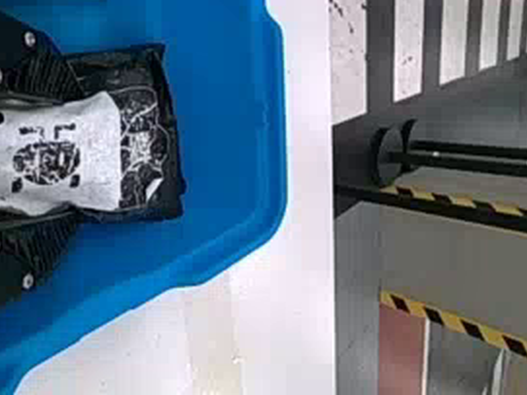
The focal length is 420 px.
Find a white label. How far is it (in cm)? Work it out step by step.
Position in the image: (51, 141)
Endpoints: (32, 105), (35, 214)
Size in the image = sqrt((35 - 32)^2 + (214 - 105)^2) = 109 px
Real size: about 4.5 cm
Depth = focal length * real size / size in the image = 420 * 4.5 / 109 = 17.3 cm
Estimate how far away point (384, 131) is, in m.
2.262
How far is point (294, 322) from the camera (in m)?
0.410
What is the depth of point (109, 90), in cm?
19.5
